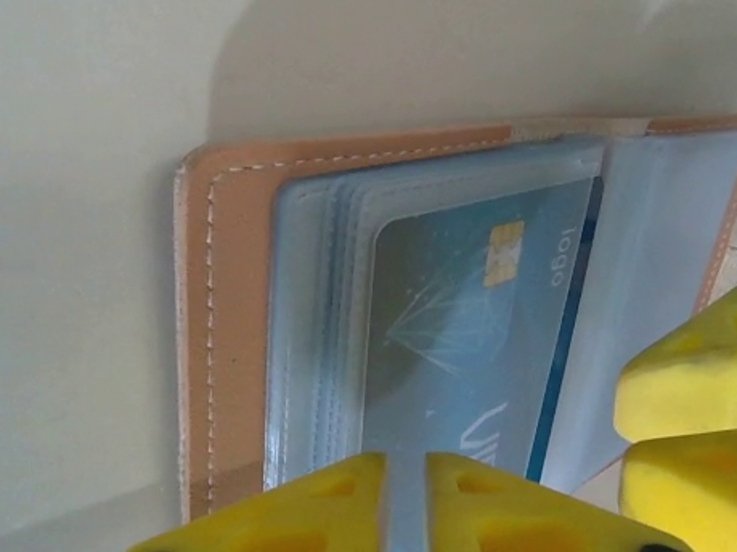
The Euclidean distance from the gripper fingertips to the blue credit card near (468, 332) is 0.026 m.
